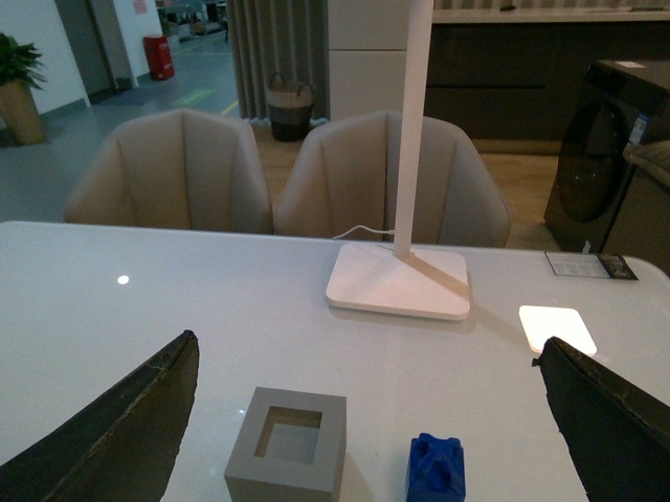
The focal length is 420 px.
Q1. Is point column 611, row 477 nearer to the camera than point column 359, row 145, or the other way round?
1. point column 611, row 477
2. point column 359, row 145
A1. 1

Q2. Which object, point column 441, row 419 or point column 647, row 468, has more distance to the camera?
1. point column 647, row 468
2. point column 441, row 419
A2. 2

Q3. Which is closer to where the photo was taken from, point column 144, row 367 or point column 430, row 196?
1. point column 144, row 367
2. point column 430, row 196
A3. 1

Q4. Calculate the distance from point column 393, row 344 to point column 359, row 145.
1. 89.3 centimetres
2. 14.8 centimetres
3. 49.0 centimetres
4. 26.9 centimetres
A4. 3

